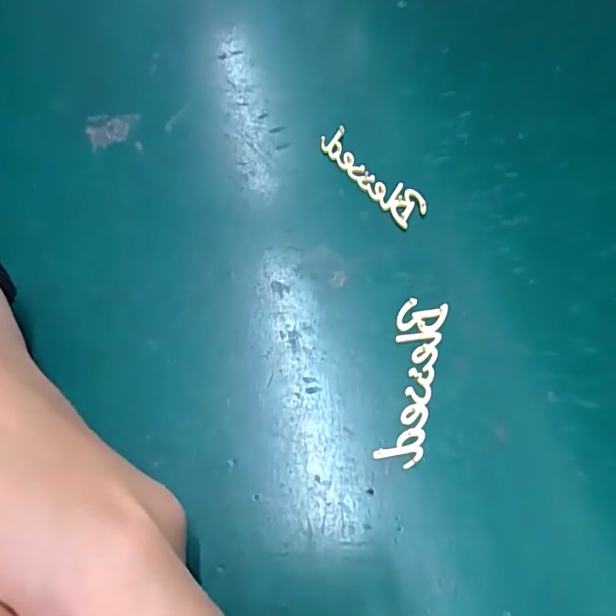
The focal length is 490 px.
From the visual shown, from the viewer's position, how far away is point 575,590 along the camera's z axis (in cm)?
14.9

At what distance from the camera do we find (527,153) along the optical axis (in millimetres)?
242

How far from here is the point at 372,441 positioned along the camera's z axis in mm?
171

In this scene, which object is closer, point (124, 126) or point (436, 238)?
point (436, 238)

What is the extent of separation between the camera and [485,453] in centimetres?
16.9

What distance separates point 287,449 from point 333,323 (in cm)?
5.2

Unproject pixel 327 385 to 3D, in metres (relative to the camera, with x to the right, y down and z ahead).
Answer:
(0.007, 0.029, 0.182)

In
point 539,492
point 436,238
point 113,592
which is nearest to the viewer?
point 113,592

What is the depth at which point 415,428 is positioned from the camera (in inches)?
6.79

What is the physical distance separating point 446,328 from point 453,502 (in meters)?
0.064

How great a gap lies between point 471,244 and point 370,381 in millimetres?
80

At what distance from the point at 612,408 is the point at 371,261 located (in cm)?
10.5

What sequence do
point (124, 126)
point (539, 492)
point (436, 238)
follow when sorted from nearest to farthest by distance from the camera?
point (539, 492) → point (436, 238) → point (124, 126)

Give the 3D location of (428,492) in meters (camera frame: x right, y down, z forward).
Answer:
(0.040, 0.061, 0.163)

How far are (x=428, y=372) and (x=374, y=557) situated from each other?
0.066 m

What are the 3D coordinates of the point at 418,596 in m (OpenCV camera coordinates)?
(0.033, 0.087, 0.148)

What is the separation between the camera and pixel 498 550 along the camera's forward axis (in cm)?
15.4

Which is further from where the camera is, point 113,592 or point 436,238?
point 436,238

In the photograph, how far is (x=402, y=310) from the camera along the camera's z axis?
0.195 meters

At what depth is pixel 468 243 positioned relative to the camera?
0.214 m

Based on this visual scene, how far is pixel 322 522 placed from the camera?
0.525 ft

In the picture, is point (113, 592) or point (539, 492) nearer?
point (113, 592)

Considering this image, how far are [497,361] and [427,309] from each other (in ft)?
0.107
